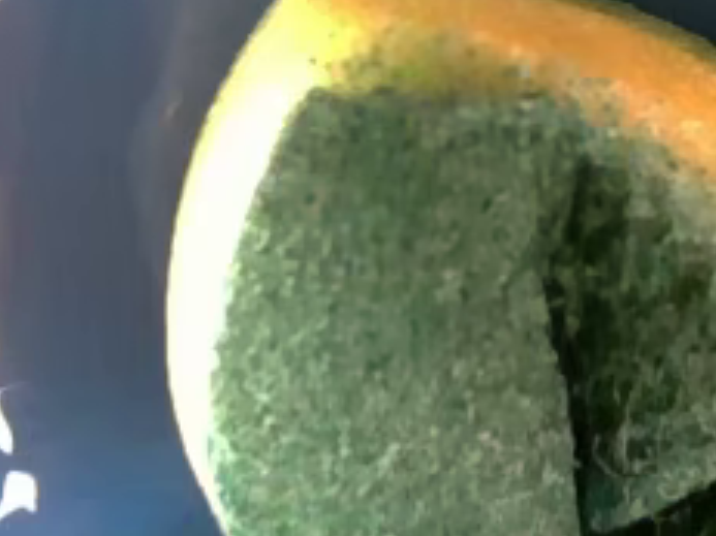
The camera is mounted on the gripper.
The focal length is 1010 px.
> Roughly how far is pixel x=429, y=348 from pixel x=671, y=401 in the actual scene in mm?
18 mm.
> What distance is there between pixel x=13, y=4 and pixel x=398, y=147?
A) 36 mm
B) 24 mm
A
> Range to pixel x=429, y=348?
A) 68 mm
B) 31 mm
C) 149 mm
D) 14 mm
A
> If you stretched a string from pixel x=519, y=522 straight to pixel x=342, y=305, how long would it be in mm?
20 mm.
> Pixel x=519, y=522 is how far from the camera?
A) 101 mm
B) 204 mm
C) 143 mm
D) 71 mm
D
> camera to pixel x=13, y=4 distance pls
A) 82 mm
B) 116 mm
A
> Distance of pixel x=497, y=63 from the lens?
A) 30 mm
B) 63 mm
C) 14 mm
B
